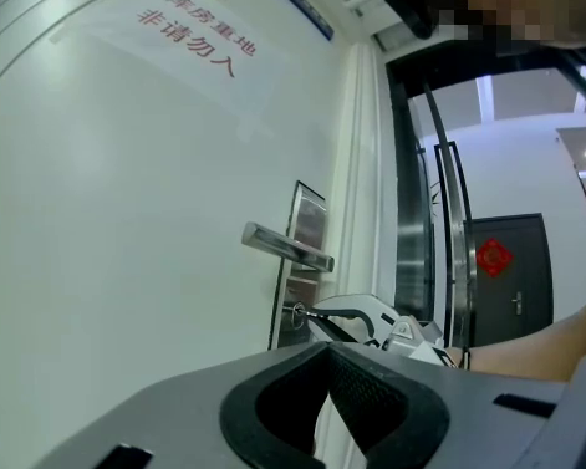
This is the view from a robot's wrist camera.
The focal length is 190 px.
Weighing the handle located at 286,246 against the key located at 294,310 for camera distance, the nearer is the handle.
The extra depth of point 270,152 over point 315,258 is 4.5 cm.
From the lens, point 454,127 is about 268.9 cm away.
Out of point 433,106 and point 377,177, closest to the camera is point 377,177.
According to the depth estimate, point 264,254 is 24.5 cm from the camera.
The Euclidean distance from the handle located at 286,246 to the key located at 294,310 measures 10.8 cm.
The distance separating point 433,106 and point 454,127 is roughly 368.6 cm.
